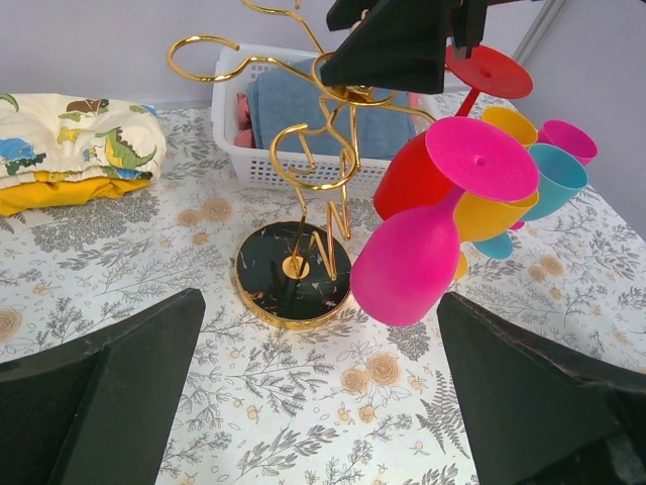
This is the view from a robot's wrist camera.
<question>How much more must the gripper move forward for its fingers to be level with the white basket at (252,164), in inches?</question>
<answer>13.2</answer>
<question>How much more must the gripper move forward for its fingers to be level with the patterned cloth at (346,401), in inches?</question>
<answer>2.7</answer>
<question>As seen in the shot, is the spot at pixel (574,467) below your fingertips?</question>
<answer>Yes.</answer>
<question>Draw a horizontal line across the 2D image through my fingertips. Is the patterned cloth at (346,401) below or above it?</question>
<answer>Below.</answer>
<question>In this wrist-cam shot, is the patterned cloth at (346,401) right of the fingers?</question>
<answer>Yes.</answer>
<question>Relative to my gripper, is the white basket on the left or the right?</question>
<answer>left</answer>
